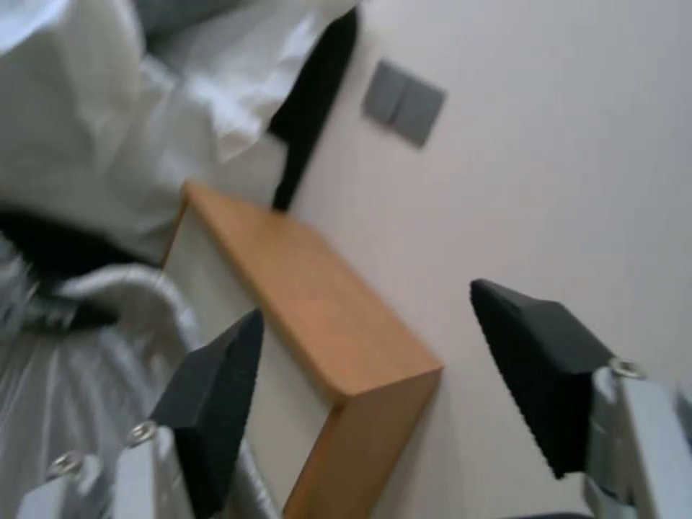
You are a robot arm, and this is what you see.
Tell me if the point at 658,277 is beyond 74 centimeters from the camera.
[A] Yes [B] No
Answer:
[B] No
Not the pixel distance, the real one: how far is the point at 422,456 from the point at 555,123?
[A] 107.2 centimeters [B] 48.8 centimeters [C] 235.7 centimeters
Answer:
[B] 48.8 centimeters
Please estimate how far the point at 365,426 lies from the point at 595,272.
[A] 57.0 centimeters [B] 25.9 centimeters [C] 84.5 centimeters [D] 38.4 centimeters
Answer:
[D] 38.4 centimeters
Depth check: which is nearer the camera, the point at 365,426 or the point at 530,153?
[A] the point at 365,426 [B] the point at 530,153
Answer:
[A] the point at 365,426
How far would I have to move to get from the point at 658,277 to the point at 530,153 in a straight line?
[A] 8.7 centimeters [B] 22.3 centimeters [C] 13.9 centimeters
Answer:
[B] 22.3 centimeters
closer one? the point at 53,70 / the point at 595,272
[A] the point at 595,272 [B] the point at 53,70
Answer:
[B] the point at 53,70
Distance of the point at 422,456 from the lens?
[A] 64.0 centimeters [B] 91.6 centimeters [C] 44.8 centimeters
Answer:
[A] 64.0 centimeters
